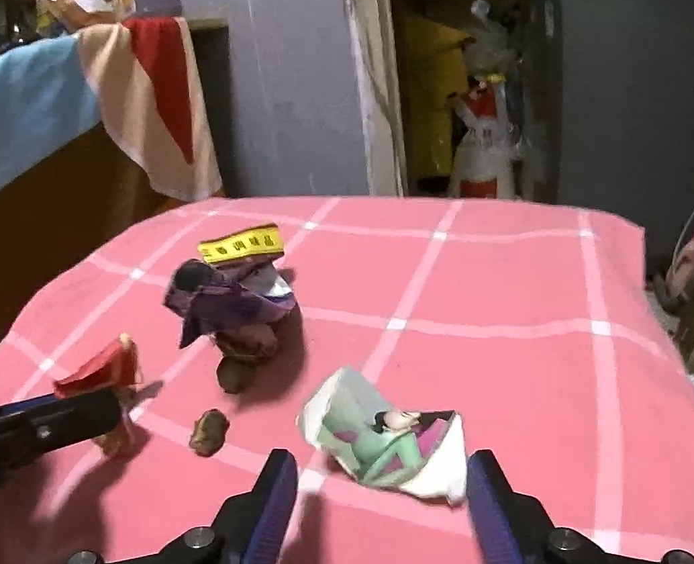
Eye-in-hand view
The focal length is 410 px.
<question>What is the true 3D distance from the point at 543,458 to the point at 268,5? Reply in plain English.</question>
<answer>I'd say 698 mm.</answer>
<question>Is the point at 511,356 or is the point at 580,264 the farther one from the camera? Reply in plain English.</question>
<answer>The point at 580,264 is deeper.</answer>
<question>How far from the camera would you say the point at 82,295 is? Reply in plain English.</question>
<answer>The point at 82,295 sits about 280 mm away.</answer>
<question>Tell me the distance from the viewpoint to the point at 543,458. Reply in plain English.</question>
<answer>Around 124 mm.</answer>
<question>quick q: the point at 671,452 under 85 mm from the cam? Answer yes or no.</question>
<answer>no</answer>
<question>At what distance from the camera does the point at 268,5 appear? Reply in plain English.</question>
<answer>That's 551 mm.</answer>
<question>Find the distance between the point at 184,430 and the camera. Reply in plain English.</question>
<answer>That's 170 mm.</answer>
